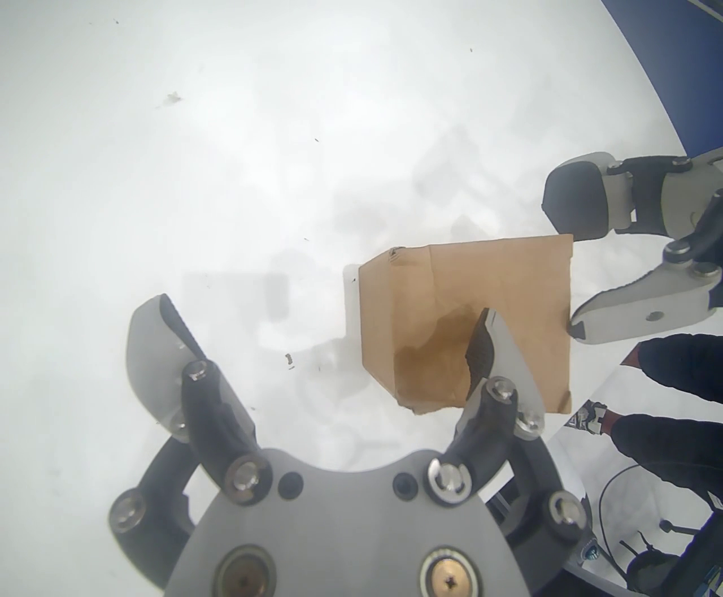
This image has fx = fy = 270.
Input: Camera distance of the point at (422,86)?
Output: Around 9 in
Input: Tell me which of the carton located at (468,293) and the point at (589,54) sits nearer to the lens.
Output: The carton located at (468,293)
Input: Say the depth of the point at (360,407).
Output: Around 8 in
Input: Say the depth of the point at (539,184).
Output: Around 10 in
Input: Is the point at (181,294) out past 3.7 in from the camera? (yes/no)
Output: Yes
Input: I need to know which of the point at (108,488) and the point at (262,570) is farther from the camera.
Output: The point at (108,488)
Input: How far is the point at (108,488) from the carton located at (468,293)?
Output: Around 11 in
